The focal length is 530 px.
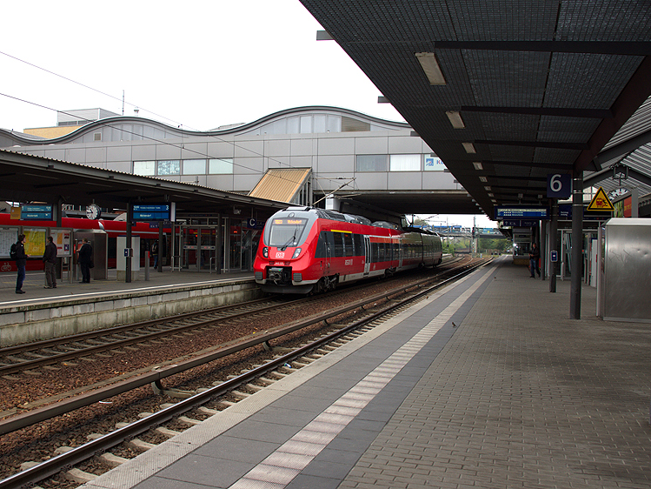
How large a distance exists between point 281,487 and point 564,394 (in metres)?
3.98

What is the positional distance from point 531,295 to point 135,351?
1460 cm

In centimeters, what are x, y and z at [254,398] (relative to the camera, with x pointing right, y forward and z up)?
(-80, 591, -173)

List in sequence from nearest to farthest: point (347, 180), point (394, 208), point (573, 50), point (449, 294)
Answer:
point (573, 50), point (449, 294), point (347, 180), point (394, 208)

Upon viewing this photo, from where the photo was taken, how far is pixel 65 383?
7.21 meters

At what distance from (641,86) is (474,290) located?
15.0 metres

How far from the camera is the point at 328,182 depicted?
37939mm

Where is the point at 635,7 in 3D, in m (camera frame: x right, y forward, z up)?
(2.85, 5.04, 2.18)

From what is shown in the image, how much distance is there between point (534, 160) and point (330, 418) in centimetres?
1129

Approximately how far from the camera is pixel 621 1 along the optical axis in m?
4.93

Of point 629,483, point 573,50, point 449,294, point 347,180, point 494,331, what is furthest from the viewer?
point 347,180

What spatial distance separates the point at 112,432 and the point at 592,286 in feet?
72.0

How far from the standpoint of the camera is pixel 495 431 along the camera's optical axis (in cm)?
502

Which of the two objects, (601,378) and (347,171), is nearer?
(601,378)

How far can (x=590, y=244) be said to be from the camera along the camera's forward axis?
23.8 m

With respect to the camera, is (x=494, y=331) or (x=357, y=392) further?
(x=494, y=331)

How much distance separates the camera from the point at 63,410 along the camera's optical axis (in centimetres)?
480

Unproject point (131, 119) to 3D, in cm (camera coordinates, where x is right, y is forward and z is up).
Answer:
(-1724, 4626, 1109)

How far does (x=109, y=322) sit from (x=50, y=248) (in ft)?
13.6

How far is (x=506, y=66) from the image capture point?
7191 millimetres

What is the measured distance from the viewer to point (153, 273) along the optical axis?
79.3ft

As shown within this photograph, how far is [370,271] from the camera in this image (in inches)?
934
